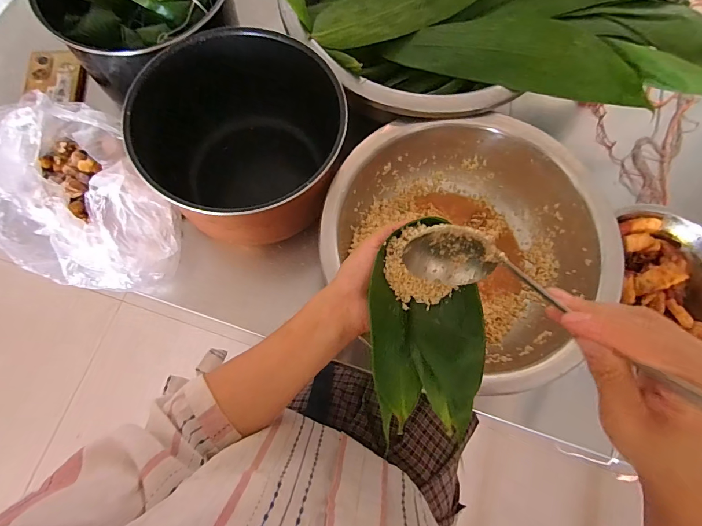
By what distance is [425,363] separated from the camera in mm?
293

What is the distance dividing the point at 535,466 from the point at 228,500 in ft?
3.24

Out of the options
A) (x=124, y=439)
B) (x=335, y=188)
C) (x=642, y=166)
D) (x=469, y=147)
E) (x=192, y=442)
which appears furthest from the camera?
(x=642, y=166)

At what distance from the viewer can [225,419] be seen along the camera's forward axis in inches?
11.98

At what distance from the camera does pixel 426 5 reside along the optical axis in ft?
1.65

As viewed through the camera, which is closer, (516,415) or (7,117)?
(7,117)

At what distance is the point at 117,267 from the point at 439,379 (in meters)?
0.37

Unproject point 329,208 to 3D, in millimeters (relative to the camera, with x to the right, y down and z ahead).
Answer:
(-24, -61, 416)

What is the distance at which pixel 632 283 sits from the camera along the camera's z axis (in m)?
0.46

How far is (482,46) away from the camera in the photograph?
44.6cm

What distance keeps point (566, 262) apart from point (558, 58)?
234 millimetres

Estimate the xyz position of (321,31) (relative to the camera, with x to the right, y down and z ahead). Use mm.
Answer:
(-36, -281, 460)

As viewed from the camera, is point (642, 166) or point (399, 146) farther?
point (642, 166)

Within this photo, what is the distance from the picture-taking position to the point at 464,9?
1.670ft

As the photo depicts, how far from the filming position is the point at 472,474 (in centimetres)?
101.2

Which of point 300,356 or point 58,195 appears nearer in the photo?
point 300,356

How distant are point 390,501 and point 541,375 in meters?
0.19

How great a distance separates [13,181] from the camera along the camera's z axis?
451 millimetres

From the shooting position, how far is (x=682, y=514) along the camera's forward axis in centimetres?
21.6

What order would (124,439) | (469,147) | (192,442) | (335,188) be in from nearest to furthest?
(124,439)
(192,442)
(335,188)
(469,147)

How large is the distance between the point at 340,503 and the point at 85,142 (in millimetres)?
489

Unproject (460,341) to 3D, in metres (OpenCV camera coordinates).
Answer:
(0.089, 0.064, 0.302)

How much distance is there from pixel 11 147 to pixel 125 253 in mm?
188
